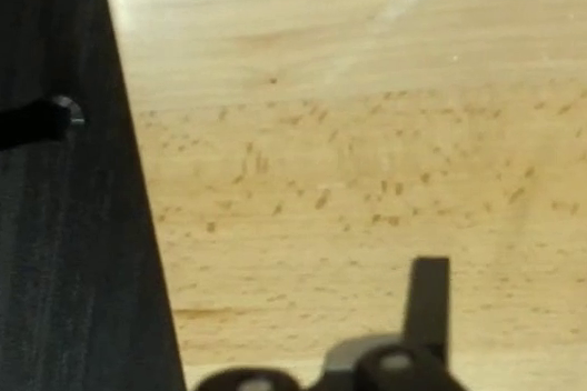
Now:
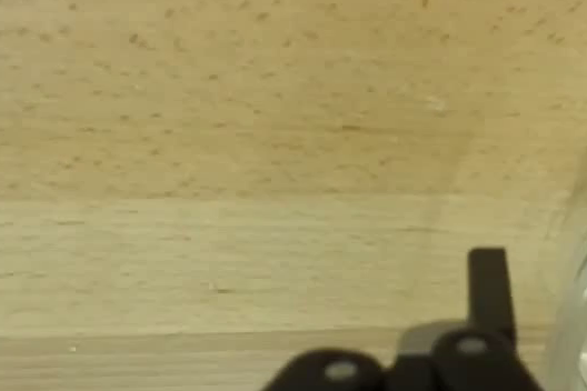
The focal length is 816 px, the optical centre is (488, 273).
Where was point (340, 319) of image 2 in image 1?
out of view
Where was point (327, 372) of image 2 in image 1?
on the gripper
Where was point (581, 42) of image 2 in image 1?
out of view
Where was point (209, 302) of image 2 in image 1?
out of view
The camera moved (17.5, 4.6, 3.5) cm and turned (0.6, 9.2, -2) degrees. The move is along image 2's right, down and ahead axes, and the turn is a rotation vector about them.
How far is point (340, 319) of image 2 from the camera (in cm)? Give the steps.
Match in image 1: out of view, so can't triangulate
Depth ≈ 25.6 cm
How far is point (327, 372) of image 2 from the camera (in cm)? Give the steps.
Match in image 1: it moves with the camera, so can't triangulate
Depth ≈ 11.5 cm
